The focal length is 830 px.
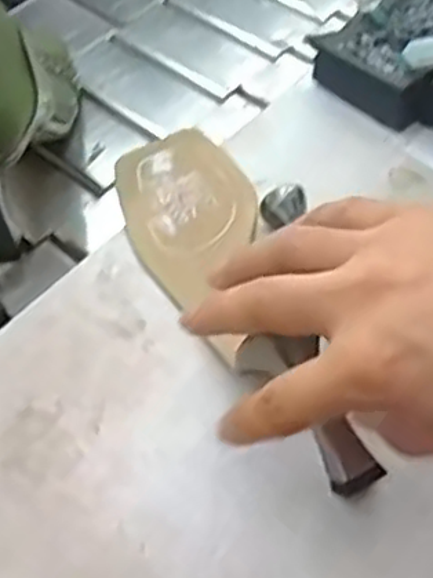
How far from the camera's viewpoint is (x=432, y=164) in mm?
501

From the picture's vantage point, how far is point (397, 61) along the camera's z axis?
0.512 m

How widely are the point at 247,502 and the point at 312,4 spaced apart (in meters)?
0.466

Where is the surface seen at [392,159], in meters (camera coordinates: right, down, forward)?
(0.109, -0.080, 0.504)

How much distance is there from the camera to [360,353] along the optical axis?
0.942 ft

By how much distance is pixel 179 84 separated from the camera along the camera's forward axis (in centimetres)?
64.6

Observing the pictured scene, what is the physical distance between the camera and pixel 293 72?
642mm

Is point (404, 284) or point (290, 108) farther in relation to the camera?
point (290, 108)

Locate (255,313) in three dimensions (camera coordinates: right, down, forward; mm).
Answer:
(16, 10, 326)

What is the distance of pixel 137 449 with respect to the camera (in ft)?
1.320

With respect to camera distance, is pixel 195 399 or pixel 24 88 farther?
pixel 24 88

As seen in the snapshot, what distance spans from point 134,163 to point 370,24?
0.597 ft

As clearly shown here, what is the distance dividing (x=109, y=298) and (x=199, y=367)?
0.069 meters

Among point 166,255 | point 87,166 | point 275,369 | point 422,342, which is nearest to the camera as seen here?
point 422,342

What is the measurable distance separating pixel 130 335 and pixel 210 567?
0.418 ft

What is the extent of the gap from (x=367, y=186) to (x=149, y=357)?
0.171 m

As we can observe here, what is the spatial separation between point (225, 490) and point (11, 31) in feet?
1.029

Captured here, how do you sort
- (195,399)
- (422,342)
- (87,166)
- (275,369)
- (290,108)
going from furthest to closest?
(87,166) > (290,108) > (195,399) > (275,369) > (422,342)

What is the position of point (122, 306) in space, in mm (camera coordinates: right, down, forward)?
(-51, 9, 453)

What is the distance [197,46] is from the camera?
679 mm

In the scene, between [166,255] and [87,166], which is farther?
[87,166]

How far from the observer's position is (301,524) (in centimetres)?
37.6

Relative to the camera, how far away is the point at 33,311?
453 mm
